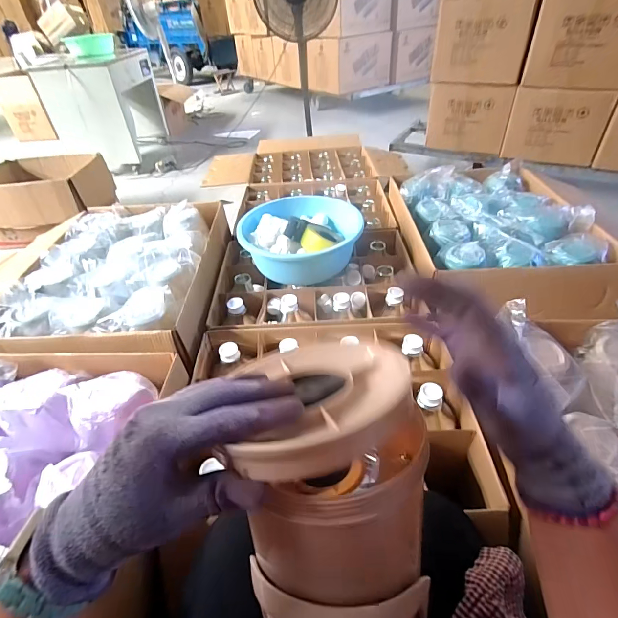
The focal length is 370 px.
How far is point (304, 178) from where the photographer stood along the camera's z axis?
171.3 centimetres

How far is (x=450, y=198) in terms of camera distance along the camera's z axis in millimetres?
1317

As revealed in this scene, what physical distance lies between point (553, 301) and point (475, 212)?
383 mm

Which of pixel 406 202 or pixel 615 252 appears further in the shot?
pixel 406 202

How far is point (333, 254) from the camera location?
3.556ft

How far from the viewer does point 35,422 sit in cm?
66.2

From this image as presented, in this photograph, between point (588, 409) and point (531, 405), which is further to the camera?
point (588, 409)

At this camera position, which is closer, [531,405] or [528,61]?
[531,405]

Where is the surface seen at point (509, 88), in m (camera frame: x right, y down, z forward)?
(1.095, -1.202, 2.027)

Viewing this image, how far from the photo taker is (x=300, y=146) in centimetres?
205.5

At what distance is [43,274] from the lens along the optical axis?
3.278 feet

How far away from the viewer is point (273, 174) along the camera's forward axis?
1.738 meters

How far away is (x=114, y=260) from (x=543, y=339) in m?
1.098

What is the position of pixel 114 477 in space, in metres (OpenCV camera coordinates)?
(-0.111, 0.096, 0.212)

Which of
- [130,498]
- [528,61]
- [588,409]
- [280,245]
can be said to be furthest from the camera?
[528,61]

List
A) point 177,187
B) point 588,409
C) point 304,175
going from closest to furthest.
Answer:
point 588,409
point 304,175
point 177,187

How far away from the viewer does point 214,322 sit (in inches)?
43.50

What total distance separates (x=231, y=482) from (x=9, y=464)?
60.6cm

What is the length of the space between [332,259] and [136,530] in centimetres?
93.9

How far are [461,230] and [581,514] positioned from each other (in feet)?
3.284

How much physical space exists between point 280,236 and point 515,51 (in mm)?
1825

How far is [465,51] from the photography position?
2015mm

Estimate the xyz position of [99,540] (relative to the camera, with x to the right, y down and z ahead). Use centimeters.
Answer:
(-11.7, 13.0, 20.9)
